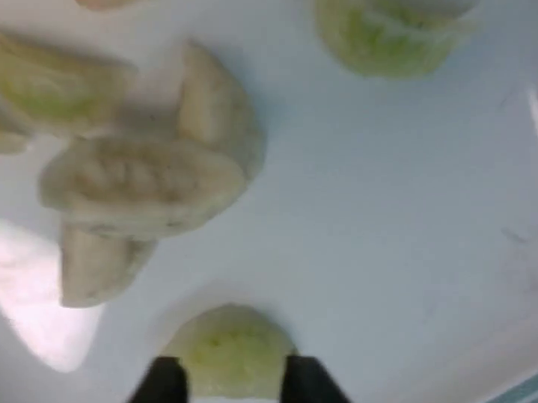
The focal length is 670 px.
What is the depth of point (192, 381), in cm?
25.0
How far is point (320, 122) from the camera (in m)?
0.237
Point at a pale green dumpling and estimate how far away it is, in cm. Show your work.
Pixel: (230, 347)
Edge pixels: (165, 349), (292, 353)
Span in pixels = sqrt((292 - 165)^2 + (353 - 349)^2) = 127 px
True span: about 4.8 cm
Depth = focal length * true span / span in pixels = 670 * 4.8 / 127 = 25.3 cm
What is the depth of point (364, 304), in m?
0.259
